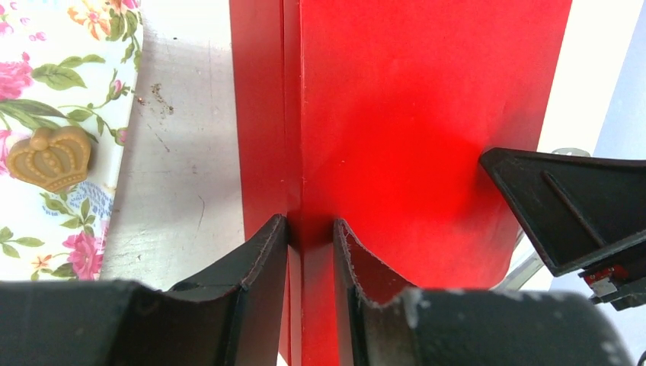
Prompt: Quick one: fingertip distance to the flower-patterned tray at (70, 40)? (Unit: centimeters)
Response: 12.2

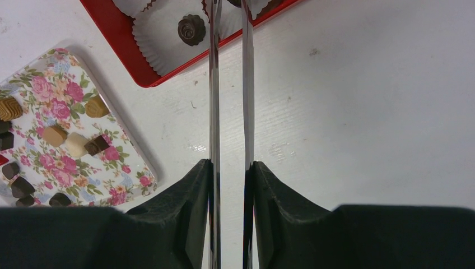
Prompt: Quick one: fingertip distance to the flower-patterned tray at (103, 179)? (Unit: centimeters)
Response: 29.5

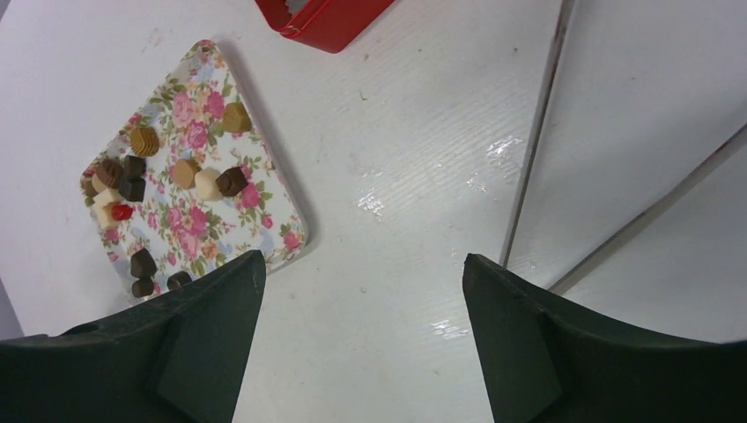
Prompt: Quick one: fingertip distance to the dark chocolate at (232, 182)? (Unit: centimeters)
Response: 23.9

